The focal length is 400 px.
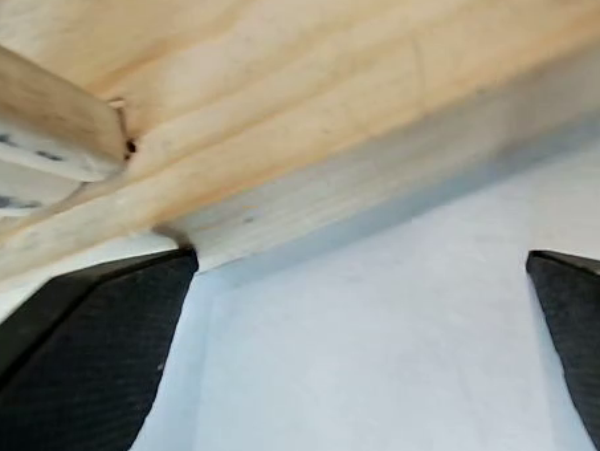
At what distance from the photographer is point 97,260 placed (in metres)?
0.096

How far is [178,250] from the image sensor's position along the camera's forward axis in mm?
94

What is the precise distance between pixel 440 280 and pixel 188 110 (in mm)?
75

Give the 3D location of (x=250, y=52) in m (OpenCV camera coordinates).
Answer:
(-0.011, -0.041, 0.098)

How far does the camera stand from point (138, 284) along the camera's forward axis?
7.8 centimetres

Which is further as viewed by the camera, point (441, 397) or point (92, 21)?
point (92, 21)

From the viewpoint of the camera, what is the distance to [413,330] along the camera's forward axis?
101 mm

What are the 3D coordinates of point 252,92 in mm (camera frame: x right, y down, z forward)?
(-10, -30, 94)

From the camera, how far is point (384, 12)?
0.089 metres

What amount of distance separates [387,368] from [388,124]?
0.199 ft

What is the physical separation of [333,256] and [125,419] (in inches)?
2.50

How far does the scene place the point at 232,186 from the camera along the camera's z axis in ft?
0.283

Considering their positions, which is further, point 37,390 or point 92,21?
point 92,21

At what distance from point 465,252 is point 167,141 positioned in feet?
0.259

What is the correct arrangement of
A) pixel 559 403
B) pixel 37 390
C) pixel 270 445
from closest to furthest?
pixel 37 390
pixel 559 403
pixel 270 445

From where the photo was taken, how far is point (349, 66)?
0.284ft

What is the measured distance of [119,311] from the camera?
0.075 meters

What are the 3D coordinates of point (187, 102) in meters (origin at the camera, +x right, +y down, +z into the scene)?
(-0.026, -0.028, 0.099)

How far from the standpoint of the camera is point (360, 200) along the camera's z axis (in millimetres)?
109

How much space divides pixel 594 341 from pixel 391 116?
5.7cm

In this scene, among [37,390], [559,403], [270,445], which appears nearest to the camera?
[37,390]

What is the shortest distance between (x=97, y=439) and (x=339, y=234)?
0.074 meters

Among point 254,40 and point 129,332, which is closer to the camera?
point 129,332
